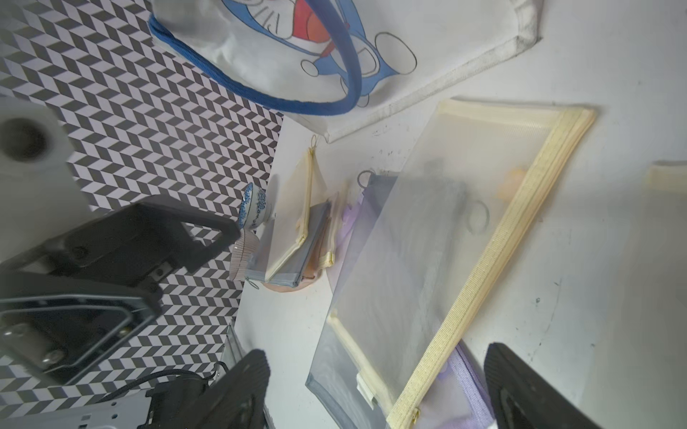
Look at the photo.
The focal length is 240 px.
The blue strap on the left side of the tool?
yes

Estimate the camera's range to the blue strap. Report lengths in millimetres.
Approximately 268 mm.

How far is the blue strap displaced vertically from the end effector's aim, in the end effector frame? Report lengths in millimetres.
Go 75 mm up.

